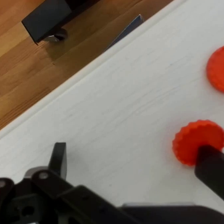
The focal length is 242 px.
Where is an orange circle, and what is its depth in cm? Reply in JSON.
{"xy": [187, 140], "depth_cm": 15.1}
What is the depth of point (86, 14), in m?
0.783
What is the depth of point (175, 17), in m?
0.156
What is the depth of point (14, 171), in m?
0.170
